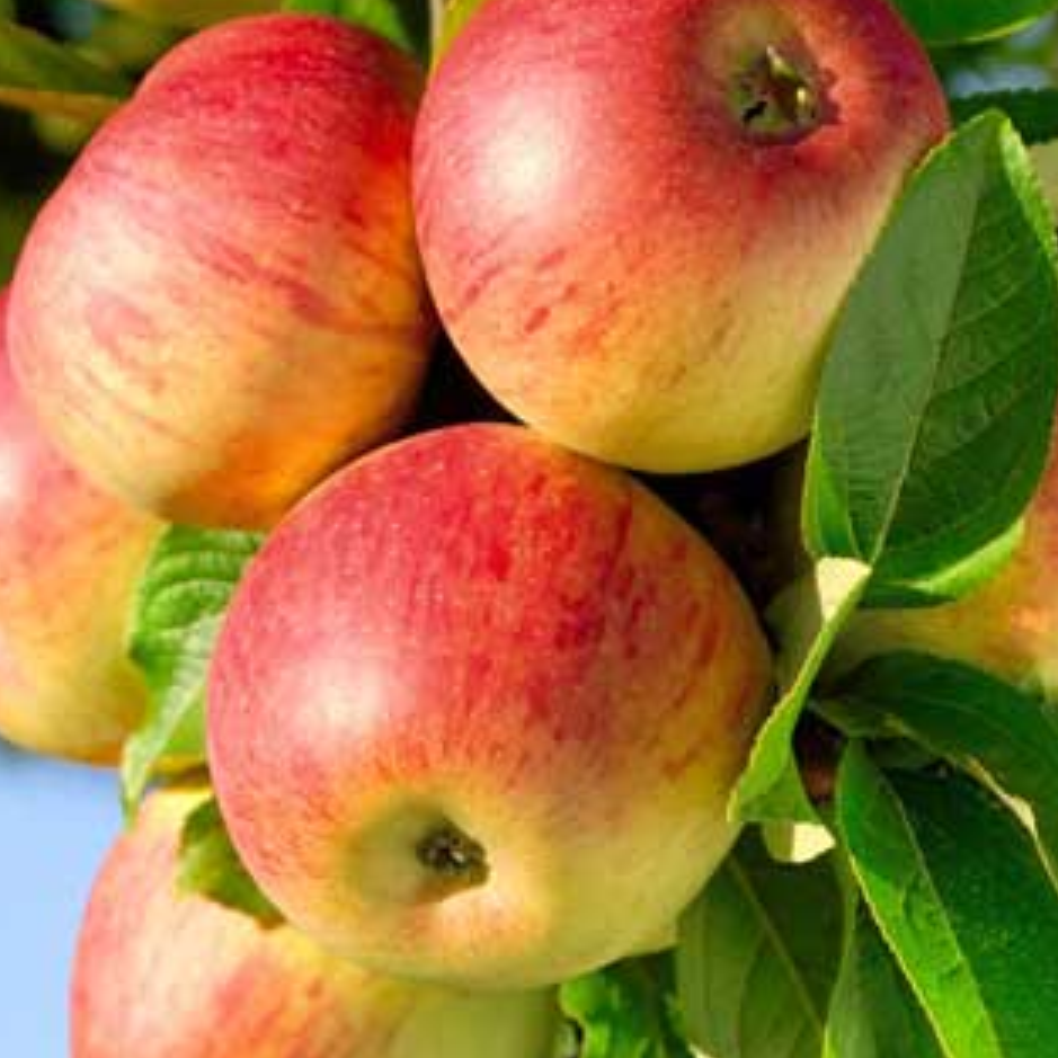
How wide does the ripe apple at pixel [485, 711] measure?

Approximately 0.071 meters

